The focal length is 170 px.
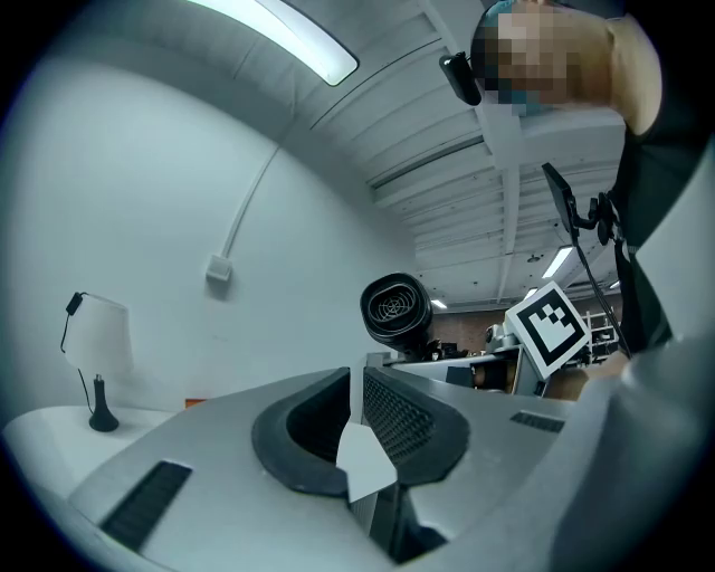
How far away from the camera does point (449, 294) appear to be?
4806 millimetres

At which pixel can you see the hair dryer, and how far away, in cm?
(393, 308), 16.3 cm

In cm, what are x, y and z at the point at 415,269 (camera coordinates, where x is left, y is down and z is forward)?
(-75.3, -19.0, 217.8)

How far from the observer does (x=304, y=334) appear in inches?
32.80

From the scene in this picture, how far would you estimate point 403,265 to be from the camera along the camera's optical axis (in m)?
1.90

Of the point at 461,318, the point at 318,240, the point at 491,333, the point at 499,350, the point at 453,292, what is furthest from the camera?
the point at 461,318

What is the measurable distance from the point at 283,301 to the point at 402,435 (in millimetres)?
805

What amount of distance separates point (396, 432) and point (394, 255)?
1.77 meters

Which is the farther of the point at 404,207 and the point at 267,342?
the point at 404,207

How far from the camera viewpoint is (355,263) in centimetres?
124.0

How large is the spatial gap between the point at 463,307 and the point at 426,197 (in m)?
4.86

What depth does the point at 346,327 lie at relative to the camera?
1078mm

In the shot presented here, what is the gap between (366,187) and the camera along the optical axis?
153.0cm

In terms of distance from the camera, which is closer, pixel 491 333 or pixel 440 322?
pixel 491 333

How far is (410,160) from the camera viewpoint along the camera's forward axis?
1245 millimetres

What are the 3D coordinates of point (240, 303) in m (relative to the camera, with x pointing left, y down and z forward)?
(0.491, 0.081, 0.618)

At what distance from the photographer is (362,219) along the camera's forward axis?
138.4cm

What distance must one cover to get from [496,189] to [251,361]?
7.951 feet
